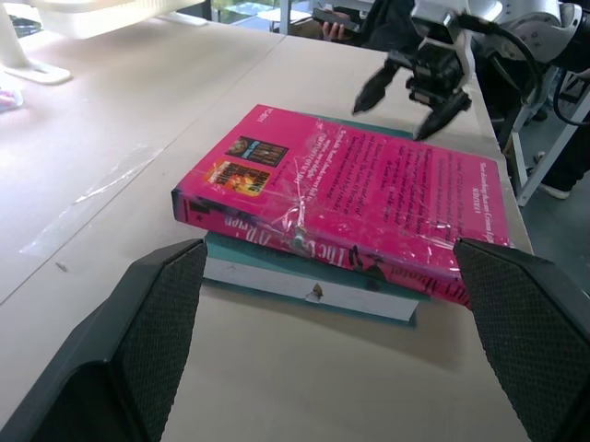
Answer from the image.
[request] Of the two, the surface at (282, 145) and the surface at (163, 130), which is closest to the camera?
1: the surface at (282, 145) 2: the surface at (163, 130)
[reply] 1
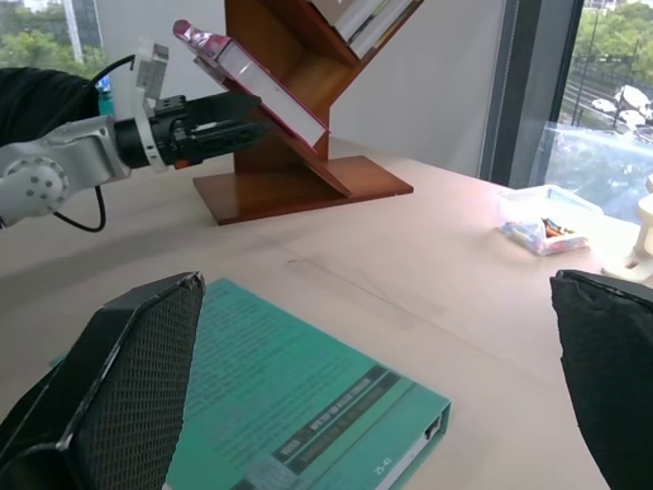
[request] Of the two, the surface at (249, 247) and the surface at (395, 293), which is closest to the camera?
1: the surface at (395, 293) 2: the surface at (249, 247)
[reply] 1
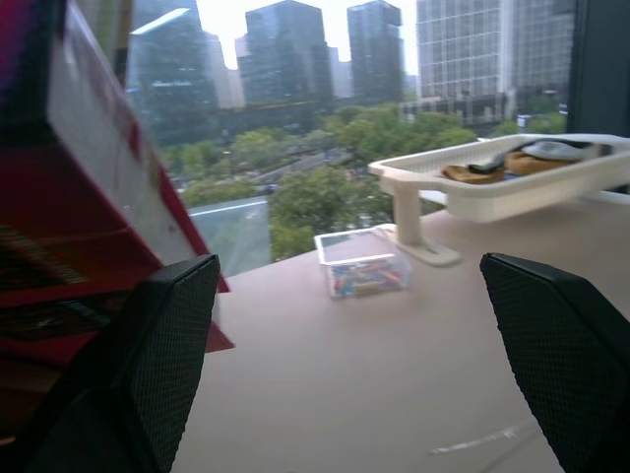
[request] Of the two, the surface at (351, 150) and the surface at (402, 257), which is closest to the camera?
1: the surface at (351, 150) 2: the surface at (402, 257)
[reply] 2
